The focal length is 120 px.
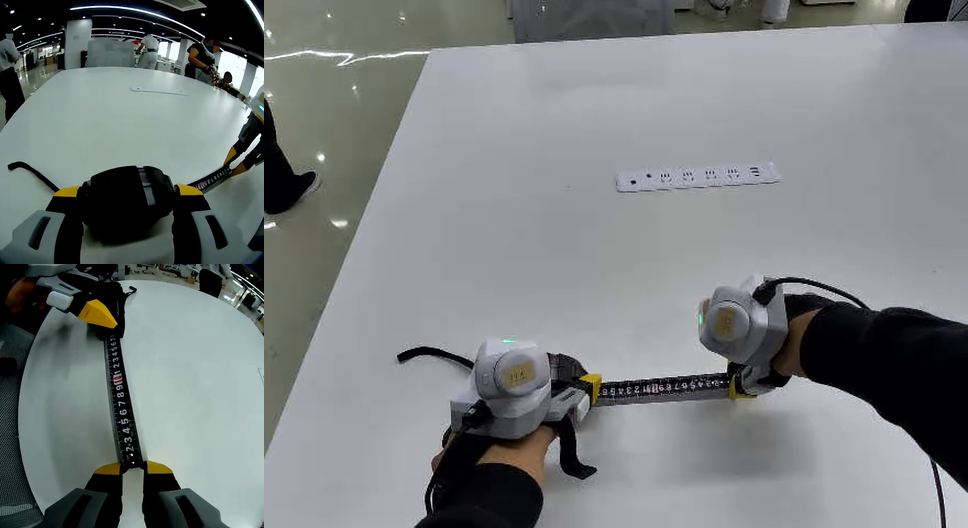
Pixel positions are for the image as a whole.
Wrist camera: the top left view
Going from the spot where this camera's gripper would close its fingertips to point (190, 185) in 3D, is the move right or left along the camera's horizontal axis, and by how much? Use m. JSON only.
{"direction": "right", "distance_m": 0.089}

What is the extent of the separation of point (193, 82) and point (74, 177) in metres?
1.149

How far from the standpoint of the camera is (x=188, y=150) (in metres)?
0.227

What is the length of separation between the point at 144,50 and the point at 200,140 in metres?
2.777

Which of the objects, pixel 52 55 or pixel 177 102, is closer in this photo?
pixel 177 102

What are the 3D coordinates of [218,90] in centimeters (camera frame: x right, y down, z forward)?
(105.9, -52.4, 107.5)

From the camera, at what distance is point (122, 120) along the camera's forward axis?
277mm

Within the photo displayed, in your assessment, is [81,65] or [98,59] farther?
[81,65]

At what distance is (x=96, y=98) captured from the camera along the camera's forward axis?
35.6cm

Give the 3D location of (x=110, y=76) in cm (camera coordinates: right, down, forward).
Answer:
(-12.0, -31.3, 59.8)

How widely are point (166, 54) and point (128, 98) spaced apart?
665.1 centimetres

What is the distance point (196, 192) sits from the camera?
0.080 m

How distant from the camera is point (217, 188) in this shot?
0.155m

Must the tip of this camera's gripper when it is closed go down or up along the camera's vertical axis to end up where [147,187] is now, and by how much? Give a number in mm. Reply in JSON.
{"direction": "up", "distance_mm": 24}

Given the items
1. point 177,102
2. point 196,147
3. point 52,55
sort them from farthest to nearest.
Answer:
point 52,55 > point 177,102 > point 196,147

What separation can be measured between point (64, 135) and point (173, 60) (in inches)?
249.55

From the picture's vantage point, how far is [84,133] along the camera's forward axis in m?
0.227

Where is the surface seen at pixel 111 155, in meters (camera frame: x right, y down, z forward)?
(-0.035, 0.041, 0.194)

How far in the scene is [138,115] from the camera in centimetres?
30.7

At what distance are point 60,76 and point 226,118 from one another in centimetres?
100.0

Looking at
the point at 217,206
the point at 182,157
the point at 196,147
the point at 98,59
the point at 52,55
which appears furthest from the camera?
the point at 52,55

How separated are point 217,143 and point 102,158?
0.971 feet

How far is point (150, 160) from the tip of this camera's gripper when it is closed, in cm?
8.8

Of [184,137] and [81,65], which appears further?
[81,65]

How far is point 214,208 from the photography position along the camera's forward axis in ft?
0.414

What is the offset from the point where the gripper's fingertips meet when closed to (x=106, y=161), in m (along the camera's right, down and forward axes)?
(-0.045, -0.012, 0.070)

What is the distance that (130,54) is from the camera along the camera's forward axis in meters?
0.949
